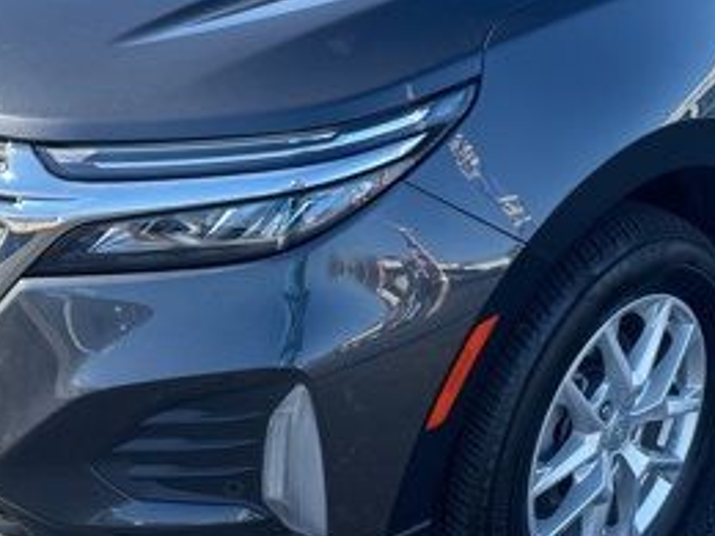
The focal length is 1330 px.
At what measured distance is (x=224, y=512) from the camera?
205 cm

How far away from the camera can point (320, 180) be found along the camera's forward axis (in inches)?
76.2

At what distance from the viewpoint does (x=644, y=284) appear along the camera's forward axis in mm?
2386

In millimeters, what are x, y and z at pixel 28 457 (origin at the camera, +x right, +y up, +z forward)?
(-476, -272, 2027)

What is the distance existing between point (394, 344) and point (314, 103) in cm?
38

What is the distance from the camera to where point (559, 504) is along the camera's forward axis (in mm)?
2508

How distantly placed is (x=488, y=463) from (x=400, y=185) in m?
0.51

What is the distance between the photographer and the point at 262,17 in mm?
2131

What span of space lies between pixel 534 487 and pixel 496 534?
128 mm

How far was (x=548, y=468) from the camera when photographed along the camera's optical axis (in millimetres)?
2417

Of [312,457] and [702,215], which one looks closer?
[312,457]

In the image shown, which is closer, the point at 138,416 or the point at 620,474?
the point at 138,416

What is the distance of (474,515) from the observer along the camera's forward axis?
223 cm

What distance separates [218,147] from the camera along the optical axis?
6.39ft

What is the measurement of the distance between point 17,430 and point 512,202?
0.80 metres

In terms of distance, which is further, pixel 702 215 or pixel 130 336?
pixel 702 215

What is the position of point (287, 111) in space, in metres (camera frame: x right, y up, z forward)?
(-0.10, 0.23, 1.95)

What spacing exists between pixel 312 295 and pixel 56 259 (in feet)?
1.21

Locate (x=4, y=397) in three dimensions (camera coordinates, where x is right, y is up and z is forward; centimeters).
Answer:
(-51, -18, 201)

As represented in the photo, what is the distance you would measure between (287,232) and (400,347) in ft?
0.80

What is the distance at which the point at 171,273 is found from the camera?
1.93m
